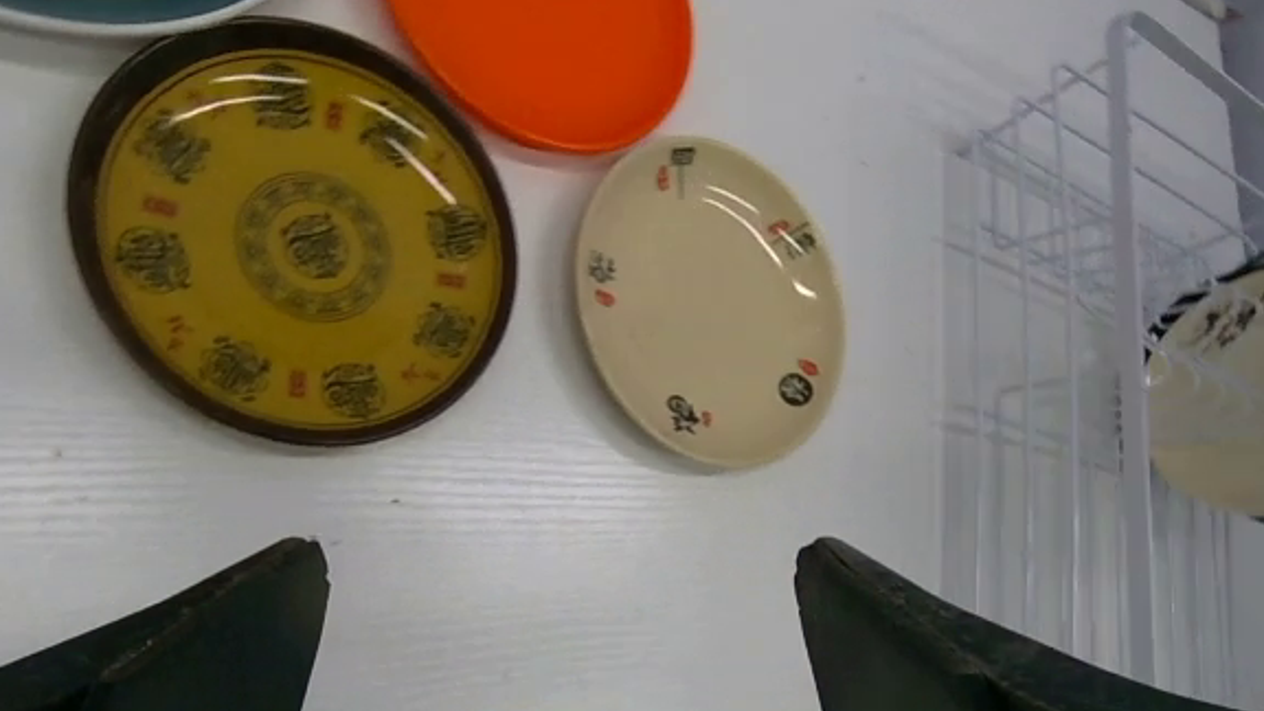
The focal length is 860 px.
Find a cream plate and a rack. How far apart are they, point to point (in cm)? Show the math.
Cream plate: pixel (703, 268), depth ≈ 39.7 cm
Rack: pixel (1093, 220), depth ≈ 58.8 cm
Offset in the image plane ≈ 30.5 cm
Depth offset = 58.8 − 39.7 = 19.1 cm
Straight-line distance = √(offset in the image plane² + depth offset²) = √(30.5² + 19.1²) = 36.0 cm
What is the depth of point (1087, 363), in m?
0.560
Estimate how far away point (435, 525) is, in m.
0.318
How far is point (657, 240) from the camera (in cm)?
38.5
